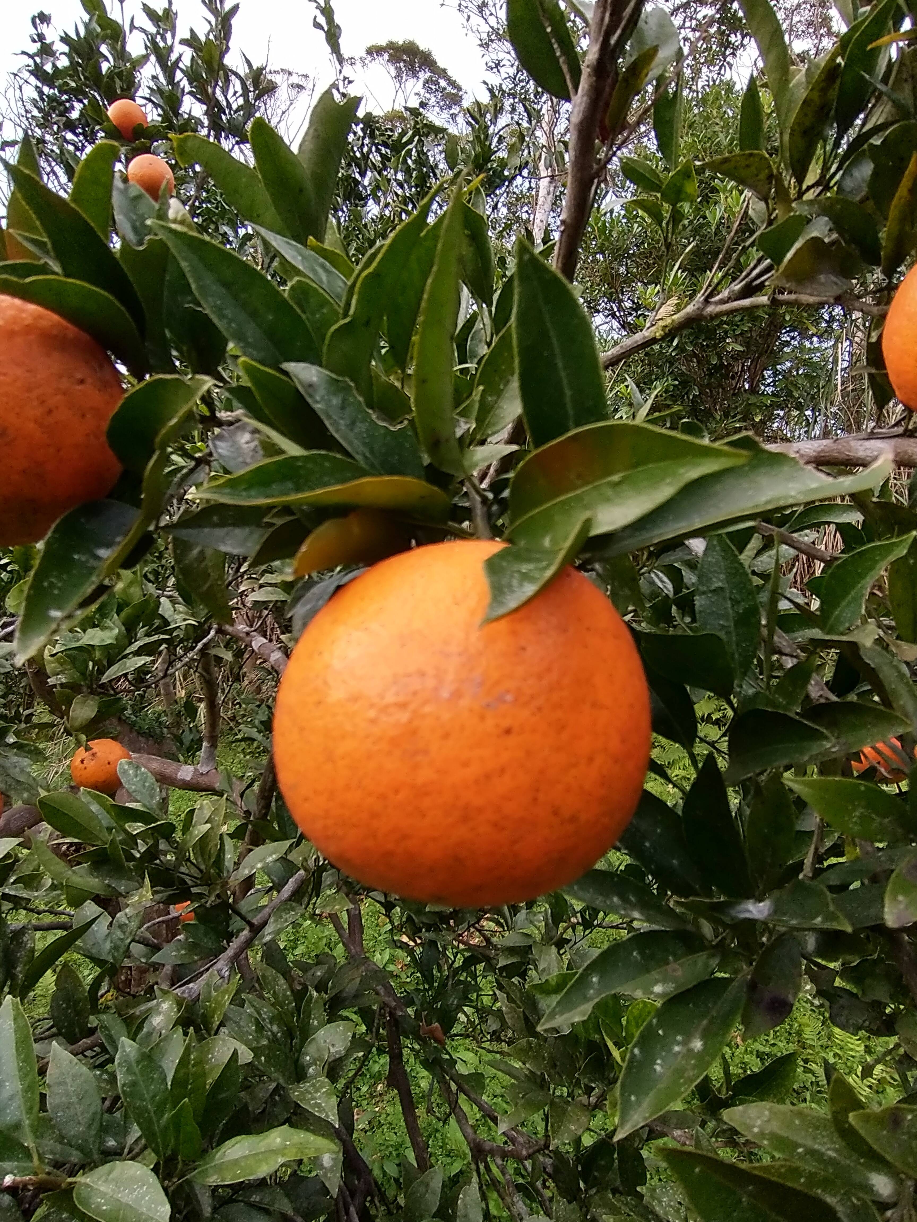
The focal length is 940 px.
Input: Could you estimate how far the green leaf located at <439, 348> is from the camera?
Options: 78 millimeters | 333 millimeters | 205 millimeters | 126 millimeters
Output: 205 millimeters
Input: how far between the dark green glossy leaf located at <740, 497> and the ripe orange fruit located at <461, 731>
Options: 76 millimeters | 161 millimeters
Output: 76 millimeters
Input: Check: the dark green glossy leaf located at <740, 497> nearer than 380 millimeters to camera?
Options: No | Yes
Output: Yes
Input: Estimate how far from the lens the ripe orange fruit located at <461, 731> is.
Options: 273 millimeters | 573 millimeters | 188 millimeters | 395 millimeters
Output: 188 millimeters
Input: How much distance separates the camera from pixel <731, 893>?
Options: 411 millimeters | 625 millimeters | 271 millimeters | 948 millimeters
Output: 271 millimeters
